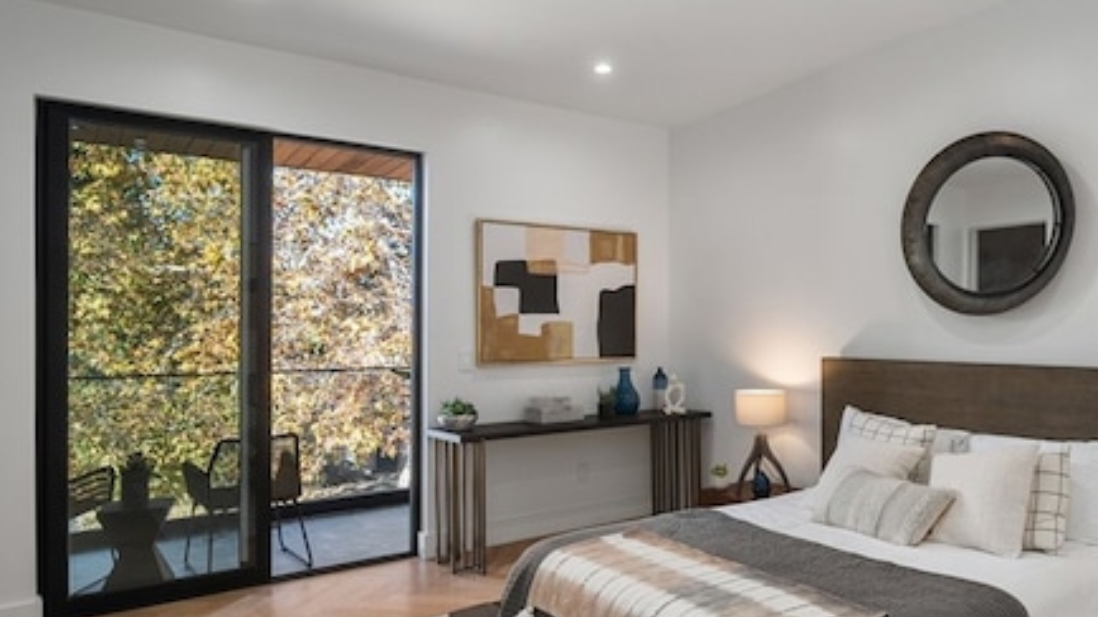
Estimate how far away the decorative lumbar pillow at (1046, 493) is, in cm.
293.2
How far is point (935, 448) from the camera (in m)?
3.467
